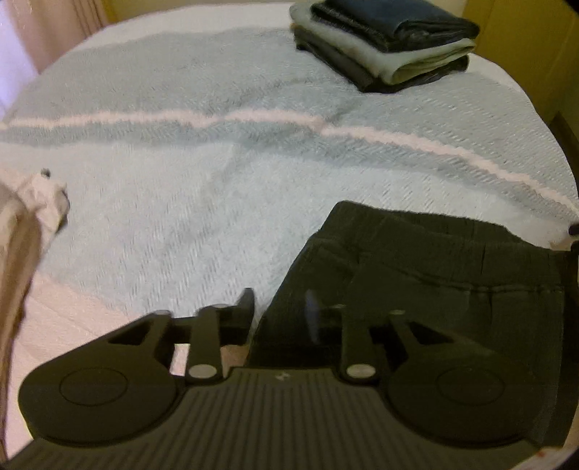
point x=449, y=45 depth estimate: 31 centimeters
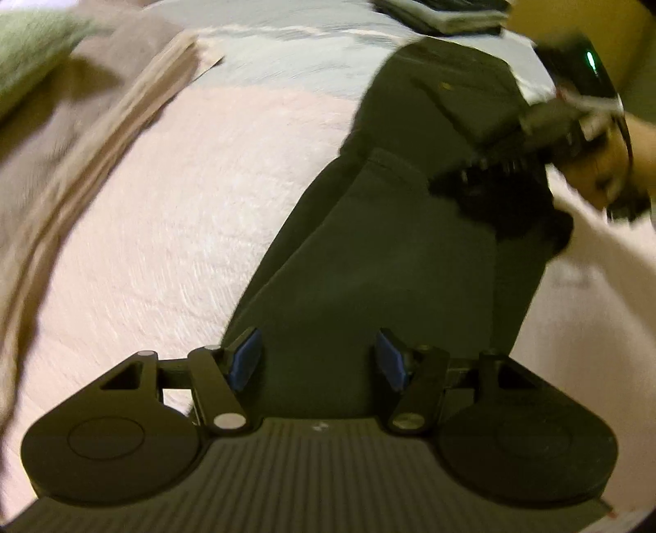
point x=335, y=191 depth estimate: 22 centimeters
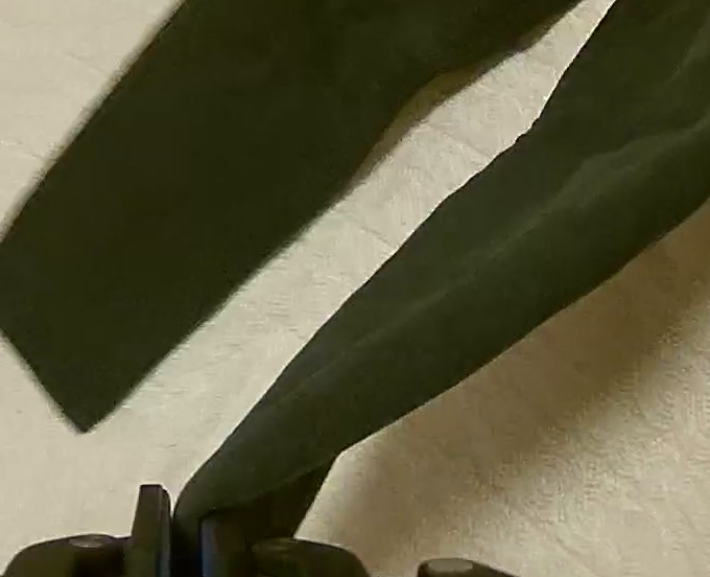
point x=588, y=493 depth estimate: 35 centimeters
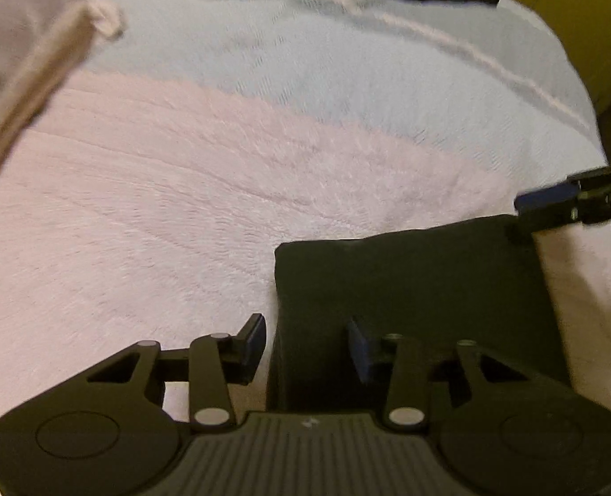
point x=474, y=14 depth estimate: 48 centimeters
